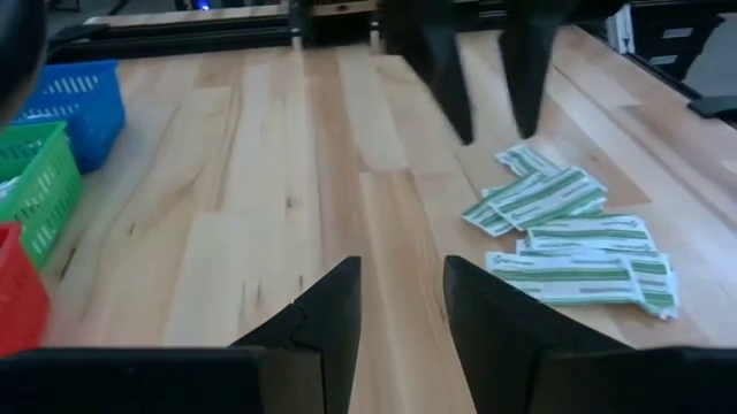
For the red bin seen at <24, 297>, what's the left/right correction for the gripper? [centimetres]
Just about 20.1cm to the left.
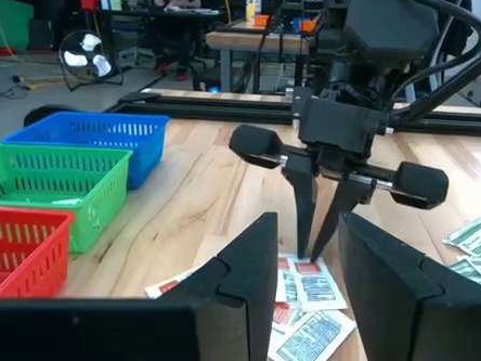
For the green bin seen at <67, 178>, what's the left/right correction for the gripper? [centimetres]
Just about 23.8cm to the left.
